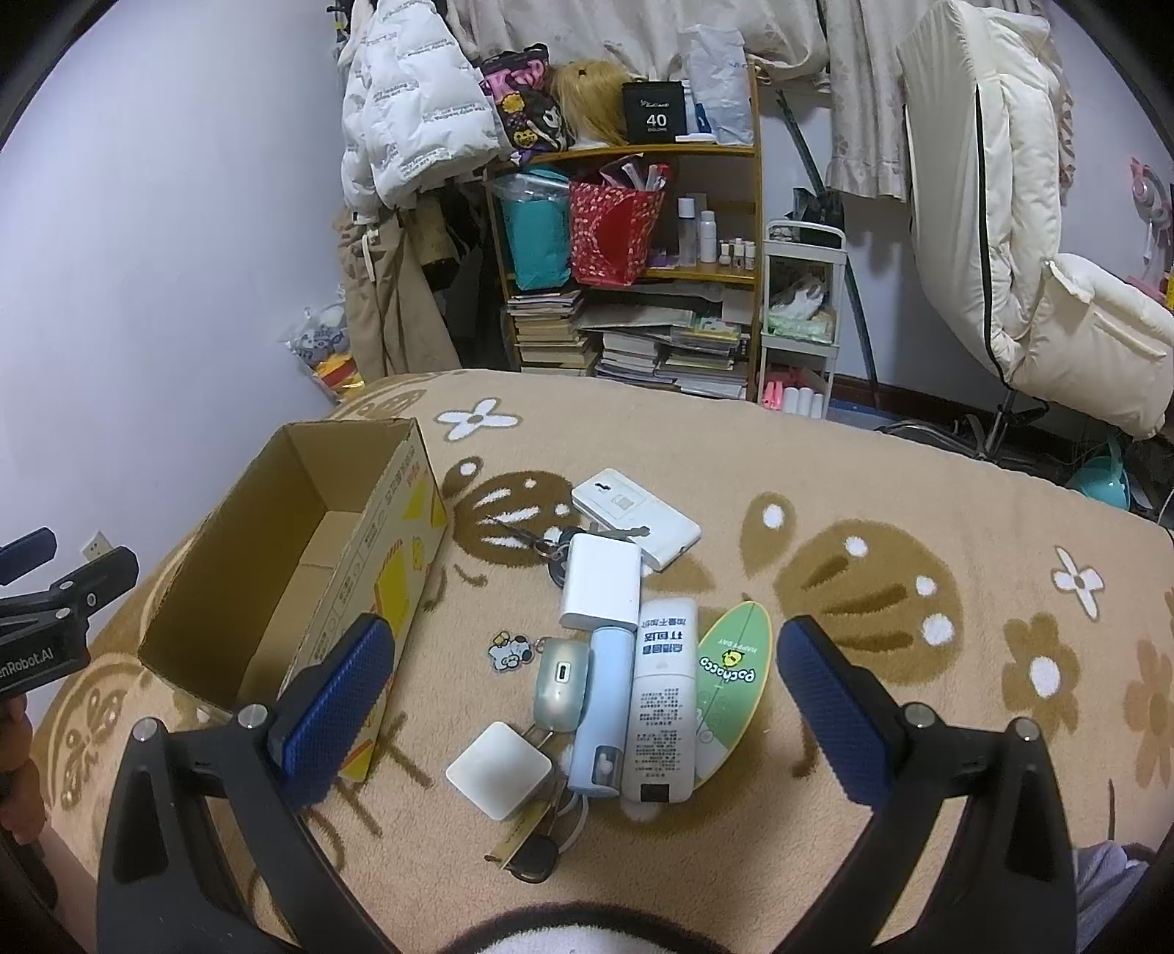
Query: If something struck the white cart on its right as seen in the photo, would the white cart move toward the middle or the edge of the frame?
Result: the middle
Query: To slide the white cart to the nearest side edge of the photo, which way should it move, left or right?
Result: right
Query: A list sorted from nearest to farthest from the camera puts the white cart before the white charger block at (600, 580). Is that order correct or wrong?
Result: wrong
Query: If you crop this photo from the bottom edge upward, is the white cart the last of the two to be cut away, compared with the cartoon keychain?
Result: yes
